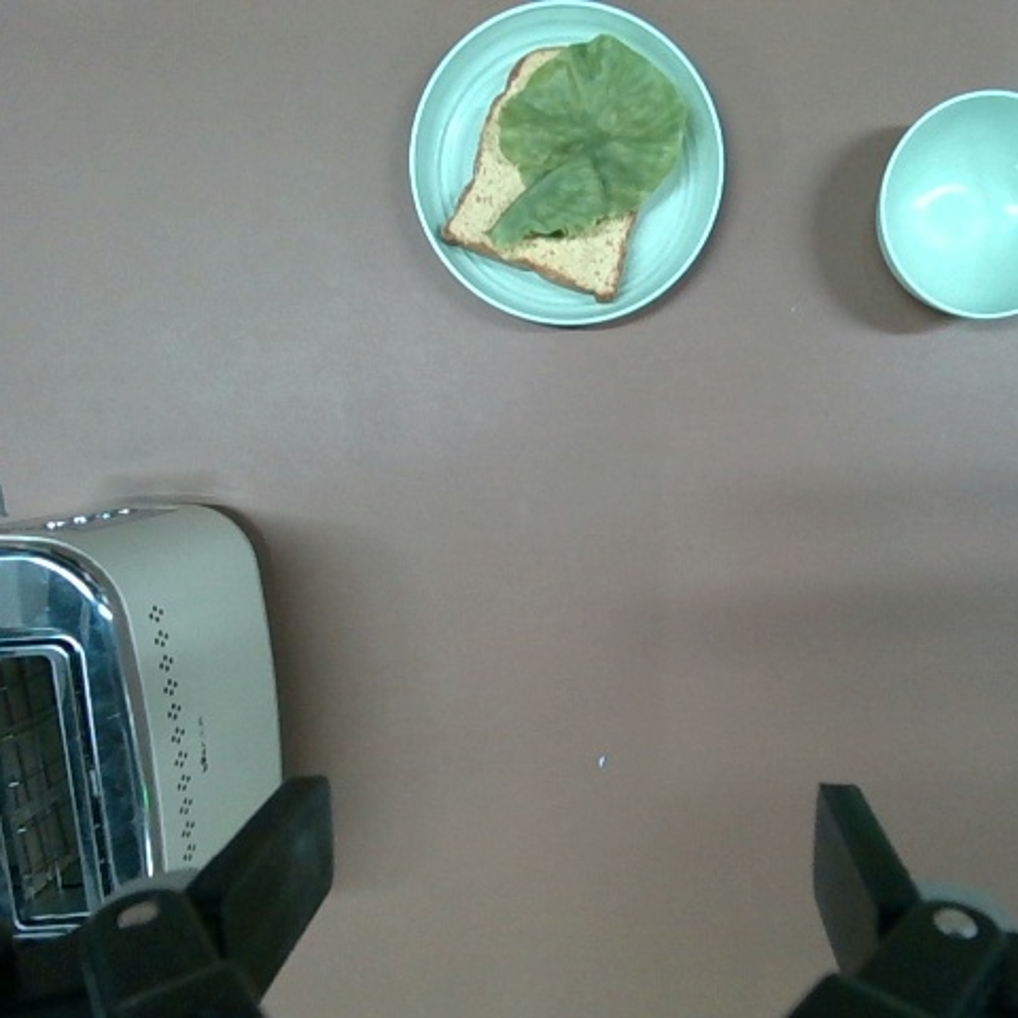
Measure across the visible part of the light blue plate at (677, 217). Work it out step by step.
True size: about 19.7 cm
Opposite edges: (410, 163), (724, 163)
Apparent size = 724 - 410 = 314 px
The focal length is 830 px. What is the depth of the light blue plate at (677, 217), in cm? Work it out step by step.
Depth = focal length * true size / apparent size = 830 * 19.7 / 314 = 52.1 cm
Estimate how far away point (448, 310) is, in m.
0.543
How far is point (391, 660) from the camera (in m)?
0.570
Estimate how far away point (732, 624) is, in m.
0.574
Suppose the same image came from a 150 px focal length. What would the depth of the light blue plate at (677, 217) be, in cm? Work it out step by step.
Depth = focal length * true size / apparent size = 150 * 19.7 / 314 = 9.4 cm
